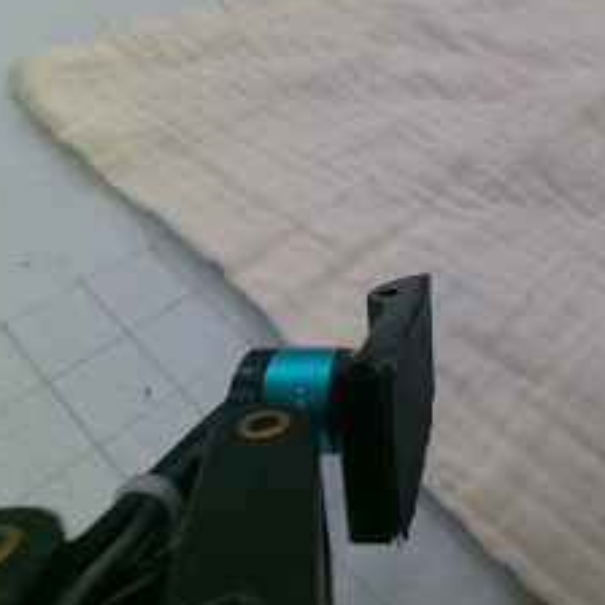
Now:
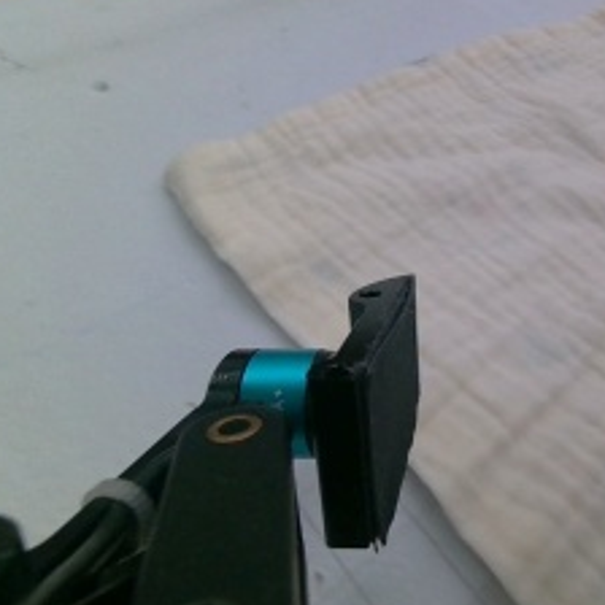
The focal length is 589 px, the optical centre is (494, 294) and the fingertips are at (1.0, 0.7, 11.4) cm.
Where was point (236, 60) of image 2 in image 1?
out of view
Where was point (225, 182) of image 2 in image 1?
[72, 80]
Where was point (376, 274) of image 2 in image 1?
[223, 146]
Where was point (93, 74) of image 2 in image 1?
out of view
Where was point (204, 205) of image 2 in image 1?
[46, 97]
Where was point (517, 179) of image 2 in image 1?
[371, 67]
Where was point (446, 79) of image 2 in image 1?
out of view
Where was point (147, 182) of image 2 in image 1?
out of view
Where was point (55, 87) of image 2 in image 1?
out of view
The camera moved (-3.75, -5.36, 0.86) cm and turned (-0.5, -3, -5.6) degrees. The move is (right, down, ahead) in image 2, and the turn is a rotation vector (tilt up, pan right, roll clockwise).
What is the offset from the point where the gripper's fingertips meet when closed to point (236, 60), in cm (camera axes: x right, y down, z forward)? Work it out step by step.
Same point in image 1: out of view, so can't triangulate
Depth ≈ 26.0 cm
Right of the camera = (x − centre x) × depth / focal length = (236 − 494) × 26.0 / 589 = -11.4 cm
Down from the camera = (y − centre y) × depth / focal length = (60 − 294) × 26.0 / 589 = -10.3 cm
Offset = (right, down, depth) − fingertips = (-11.4, -10.3, 26.0) − (1.0, 0.7, 11.4) = (-12.4, -11.0, 14.6) cm
Is that point where the fingertips would close? no
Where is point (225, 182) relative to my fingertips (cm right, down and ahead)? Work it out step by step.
Same point in image 1: (72, 80)
Lens distortion: small
With the camera's turn undone = (72, 80) rotated by (0.5, 3, 5.6) degrees = (138, 44)
Shift in y = 44 − 182 = -138 px
Pixels from centre = 44 − 294 = -250 px
Depth = (focal length × move down − pixels from centre × move ahead) / shift = (589 × (-5.36) − (-250) × 0.86) / (-138) = (-3157.04 − (-215)) / (-138) = -2942.04 / (-138) = 21.3 cm
Right of the camera = (x − centre x) × depth / focal length = (225 − 494) × 21.3 / 589 = -9.7 cm
Down from the camera = (y − centre y) × depth / focal length = (182 − 294) × 21.3 / 589 = -4.1 cm
Offset = (right, down, depth) − fingertips = (-9.7, -4.1, 21.3) − (1.0, 0.7, 11.4) = (-10.7, -4.8, 9.9) cm
Is that point where the fingertips would close? no
